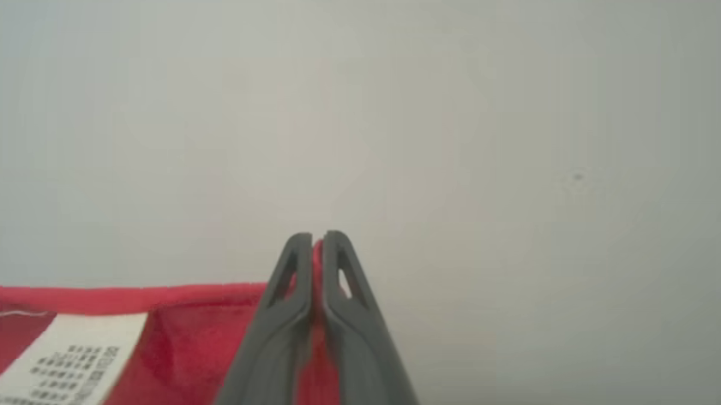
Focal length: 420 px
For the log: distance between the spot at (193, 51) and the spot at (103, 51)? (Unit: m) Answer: around 0.098 meters
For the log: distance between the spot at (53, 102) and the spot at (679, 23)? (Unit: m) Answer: around 0.617 meters
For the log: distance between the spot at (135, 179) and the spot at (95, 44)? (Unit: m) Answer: around 0.145 meters
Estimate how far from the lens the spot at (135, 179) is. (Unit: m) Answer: around 0.449 meters
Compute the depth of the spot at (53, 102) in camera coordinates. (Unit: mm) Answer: around 427 millimeters
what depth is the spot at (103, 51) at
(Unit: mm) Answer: around 411 millimeters
